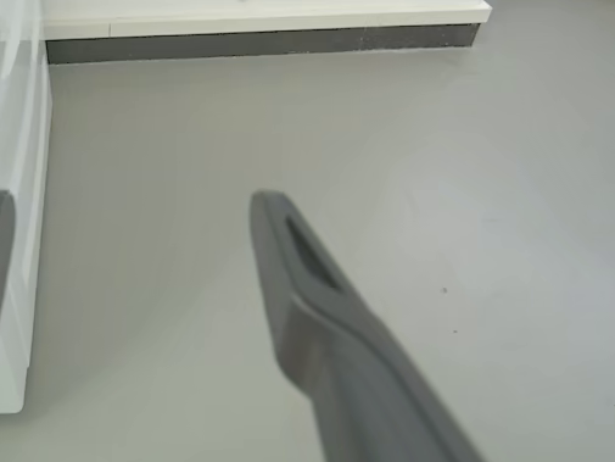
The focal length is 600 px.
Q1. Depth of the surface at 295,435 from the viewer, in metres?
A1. 0.567 m.

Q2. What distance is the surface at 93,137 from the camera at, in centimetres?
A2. 77.7 cm.

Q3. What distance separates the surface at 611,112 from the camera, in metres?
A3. 0.986 m.

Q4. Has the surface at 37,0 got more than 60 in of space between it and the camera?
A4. No.

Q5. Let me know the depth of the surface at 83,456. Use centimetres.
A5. 50.6 cm.

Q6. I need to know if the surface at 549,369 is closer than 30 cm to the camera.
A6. No.

